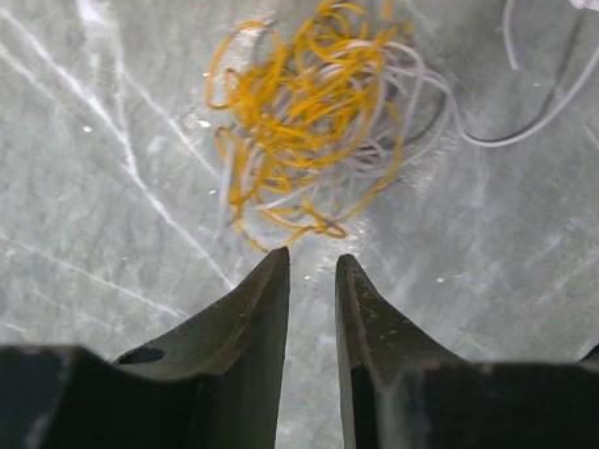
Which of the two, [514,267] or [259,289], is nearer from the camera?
[259,289]

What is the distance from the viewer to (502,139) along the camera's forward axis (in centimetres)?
20.0

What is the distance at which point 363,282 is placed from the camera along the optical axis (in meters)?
0.116

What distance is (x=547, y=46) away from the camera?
186 mm

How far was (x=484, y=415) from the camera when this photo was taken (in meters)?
0.031

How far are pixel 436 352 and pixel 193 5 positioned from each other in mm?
167

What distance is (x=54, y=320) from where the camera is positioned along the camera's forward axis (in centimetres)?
26.0

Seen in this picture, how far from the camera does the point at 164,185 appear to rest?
0.225 meters

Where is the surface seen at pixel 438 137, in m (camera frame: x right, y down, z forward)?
(0.056, -0.035, 0.204)

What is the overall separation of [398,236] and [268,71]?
0.291ft

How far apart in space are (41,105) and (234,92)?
82 millimetres

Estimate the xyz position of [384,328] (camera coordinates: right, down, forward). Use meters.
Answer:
(0.015, 0.018, 0.089)

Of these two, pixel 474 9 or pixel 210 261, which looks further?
pixel 210 261

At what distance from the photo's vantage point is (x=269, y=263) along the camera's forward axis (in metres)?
0.132

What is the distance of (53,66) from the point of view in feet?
0.690

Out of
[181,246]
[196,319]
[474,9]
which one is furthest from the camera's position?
[181,246]

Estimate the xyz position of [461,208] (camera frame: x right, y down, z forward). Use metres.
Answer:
(0.069, -0.007, 0.215)

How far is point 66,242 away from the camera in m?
0.242

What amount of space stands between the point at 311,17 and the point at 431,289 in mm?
128

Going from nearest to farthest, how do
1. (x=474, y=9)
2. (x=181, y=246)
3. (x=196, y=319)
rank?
(x=196, y=319) < (x=474, y=9) < (x=181, y=246)

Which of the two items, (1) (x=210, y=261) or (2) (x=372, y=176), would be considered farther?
(1) (x=210, y=261)

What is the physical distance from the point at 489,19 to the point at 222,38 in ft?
0.334

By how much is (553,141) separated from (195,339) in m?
0.173
